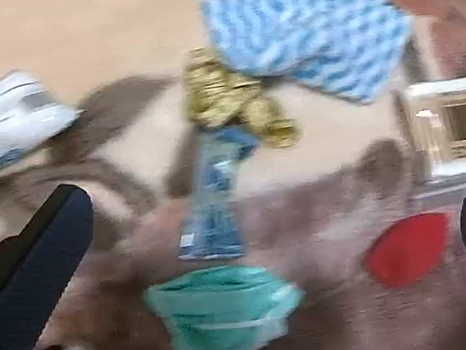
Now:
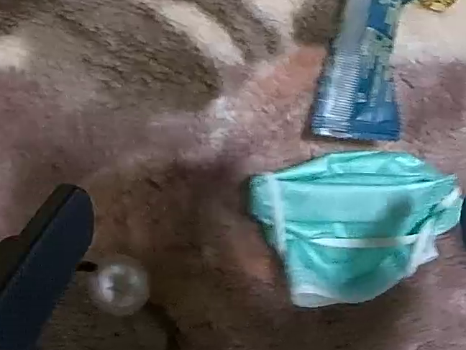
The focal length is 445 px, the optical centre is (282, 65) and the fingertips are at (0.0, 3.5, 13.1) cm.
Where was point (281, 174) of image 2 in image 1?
[163, 286]
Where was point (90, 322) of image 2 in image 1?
out of view
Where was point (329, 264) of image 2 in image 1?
[205, 340]
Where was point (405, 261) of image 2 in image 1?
[255, 338]
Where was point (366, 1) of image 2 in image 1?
[207, 165]
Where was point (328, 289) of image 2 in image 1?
out of view
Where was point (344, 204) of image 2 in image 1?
[205, 303]
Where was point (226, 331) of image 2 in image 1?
out of view
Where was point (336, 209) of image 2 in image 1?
[201, 306]
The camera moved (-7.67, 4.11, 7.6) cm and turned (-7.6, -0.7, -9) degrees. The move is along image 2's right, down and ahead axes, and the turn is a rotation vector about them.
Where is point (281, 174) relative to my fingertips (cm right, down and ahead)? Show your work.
Same point in image 1: (163, 286)
Lens distortion: too large to triangulate
Depth by eye ≈ 15.0 cm
Right of the camera = (x - centre x) * depth / focal length = (281 - 282) * 15.0 / 445 = 0.0 cm
Down from the camera = (y - centre y) * depth / focal length = (174 - 65) * 15.0 / 445 = 3.7 cm
From the fingertips = (right, down, depth) - fingertips = (0.0, 3.7, 15.0) - (0.0, 3.5, 13.1) = (0.0, 0.2, 1.9) cm
Between the fingers? no
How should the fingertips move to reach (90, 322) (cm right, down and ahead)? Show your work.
Same point in image 1: out of view, so can't triangulate
Depth by eye ≈ 12.7 cm
Right of the camera ≈ -6.7 cm
Down from the camera ≈ 9.0 cm
From the fingertips = (right, down, depth) - fingertips = (-6.7, 9.0, 12.7) - (0.0, 3.5, 13.1) = (-6.7, 5.5, -0.4) cm
Between the fingers? no
